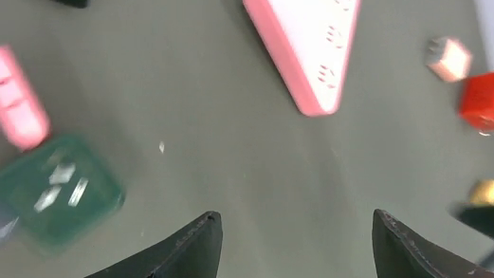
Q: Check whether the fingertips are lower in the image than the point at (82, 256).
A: no
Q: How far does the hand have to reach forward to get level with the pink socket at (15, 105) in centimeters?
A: 7.1 centimetres
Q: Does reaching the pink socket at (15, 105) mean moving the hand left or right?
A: left
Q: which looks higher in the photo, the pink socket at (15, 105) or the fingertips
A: the pink socket at (15, 105)
